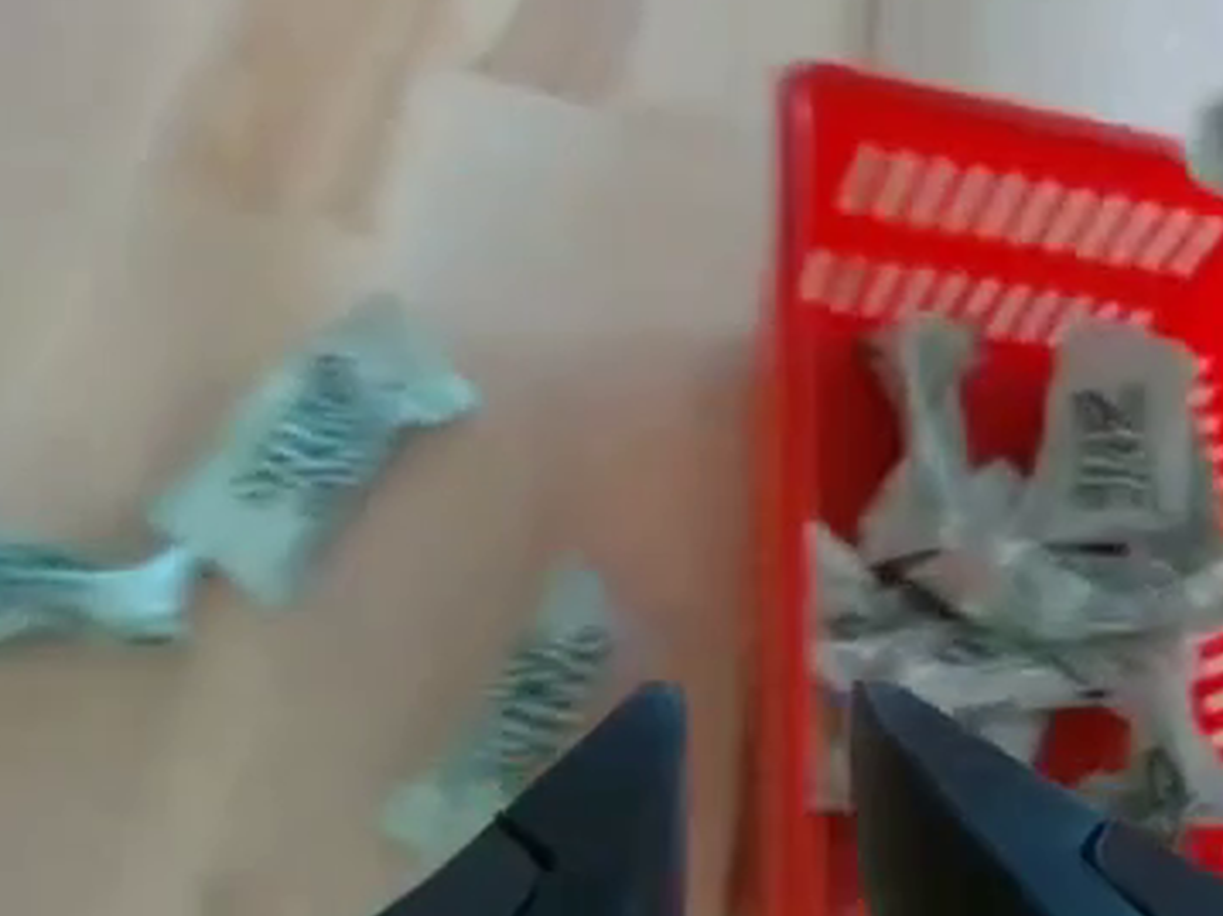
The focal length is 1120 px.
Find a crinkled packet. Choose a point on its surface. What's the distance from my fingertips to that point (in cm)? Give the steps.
Where the fingertips would meet: at (795, 744), depth ≈ 10.9 cm
Crinkled packet: at (438, 811), depth ≈ 17.3 cm
Forward = object depth − fingertip depth = 17.3 − 10.9 = 6.4 cm
Right of the fingertips ≈ -4.9 cm
Down from the fingertips ≈ 2.1 cm
Total distance = √(forward² + right² + down²) = √(6.4² + (-4.9)² + 2.1²) = 8.3 cm
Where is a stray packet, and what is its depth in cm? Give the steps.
Pixel: (257, 507)
Opposite edges: (256, 394), (359, 493)
Size in the image = √((359 − 256)² + (493 − 394)²) = 143 px
Actual size ≈ 2.4 cm
Depth = focal length × actual size ÷ size in the image = 1120 × 2.4 ÷ 143 = 18.8 cm
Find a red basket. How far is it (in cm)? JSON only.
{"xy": [1009, 217], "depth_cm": 20.7}
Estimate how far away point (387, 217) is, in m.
0.219
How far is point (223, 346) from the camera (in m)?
0.200
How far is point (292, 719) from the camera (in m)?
0.178
